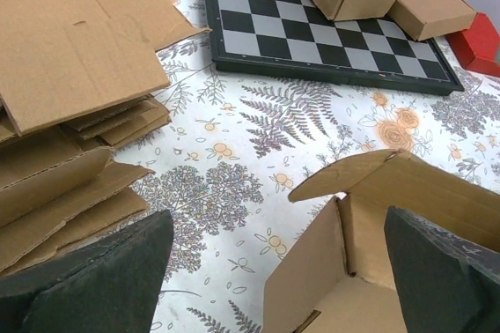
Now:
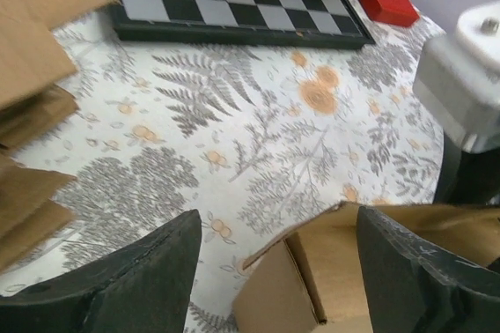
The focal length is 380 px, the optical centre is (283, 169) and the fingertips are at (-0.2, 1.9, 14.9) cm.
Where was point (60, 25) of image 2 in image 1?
[166, 51]
